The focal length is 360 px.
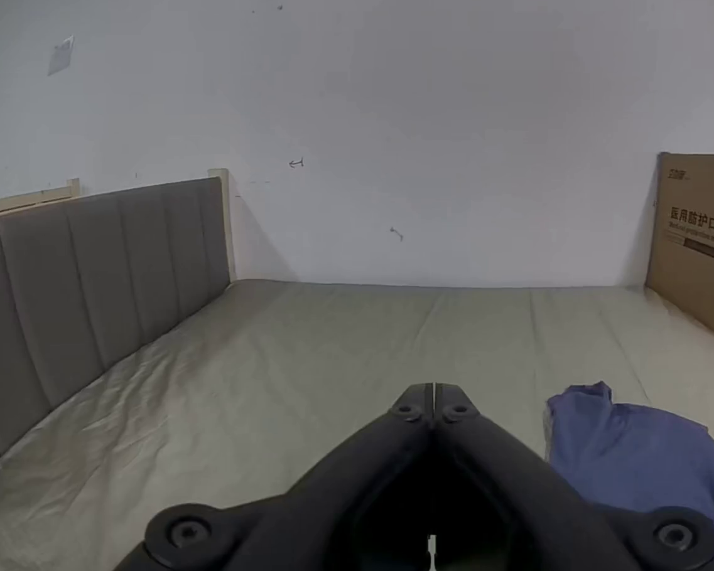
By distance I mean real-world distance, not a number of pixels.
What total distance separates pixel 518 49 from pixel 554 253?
678mm

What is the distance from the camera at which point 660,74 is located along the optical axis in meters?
0.729

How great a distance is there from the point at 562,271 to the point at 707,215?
0.517 meters

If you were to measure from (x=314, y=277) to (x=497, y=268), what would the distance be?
0.612 metres

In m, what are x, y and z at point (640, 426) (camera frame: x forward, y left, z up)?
(0.419, -0.431, -0.250)

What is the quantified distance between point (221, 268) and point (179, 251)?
23.2 centimetres

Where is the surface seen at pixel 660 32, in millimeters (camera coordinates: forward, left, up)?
(668, -989, 840)

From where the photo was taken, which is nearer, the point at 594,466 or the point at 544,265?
the point at 594,466

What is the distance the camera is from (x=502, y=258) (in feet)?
3.529

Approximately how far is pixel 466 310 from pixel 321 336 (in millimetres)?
392

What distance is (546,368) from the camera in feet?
2.070

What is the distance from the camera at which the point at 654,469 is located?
1.104 feet

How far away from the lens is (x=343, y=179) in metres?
1.093

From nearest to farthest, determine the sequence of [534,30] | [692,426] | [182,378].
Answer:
1. [692,426]
2. [182,378]
3. [534,30]

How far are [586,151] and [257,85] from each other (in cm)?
111.0

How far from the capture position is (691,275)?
2.420ft

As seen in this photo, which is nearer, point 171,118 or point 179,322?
point 179,322

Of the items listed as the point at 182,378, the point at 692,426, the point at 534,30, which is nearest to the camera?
the point at 692,426

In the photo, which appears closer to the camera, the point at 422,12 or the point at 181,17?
the point at 422,12

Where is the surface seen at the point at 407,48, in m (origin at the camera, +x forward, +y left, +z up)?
(0.910, -0.127, 0.718)

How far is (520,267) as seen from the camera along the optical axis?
3.521 ft

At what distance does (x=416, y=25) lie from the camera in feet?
2.880

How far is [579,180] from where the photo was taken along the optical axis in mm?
942
